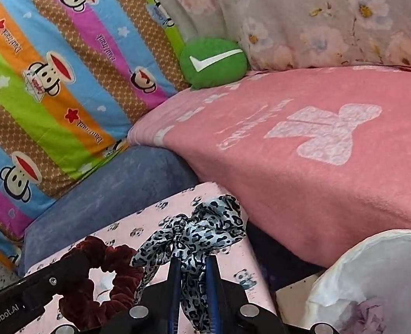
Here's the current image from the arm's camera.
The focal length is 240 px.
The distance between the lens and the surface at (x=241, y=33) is 1071 mm.
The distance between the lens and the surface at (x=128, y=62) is 1047 mm.
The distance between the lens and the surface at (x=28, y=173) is 841 mm.
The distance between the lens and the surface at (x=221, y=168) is 605 mm.
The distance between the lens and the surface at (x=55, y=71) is 827 mm.
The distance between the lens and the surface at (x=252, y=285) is 288 mm.
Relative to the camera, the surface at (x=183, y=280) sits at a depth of 107 mm.
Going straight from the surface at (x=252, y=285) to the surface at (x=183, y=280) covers 220 mm.
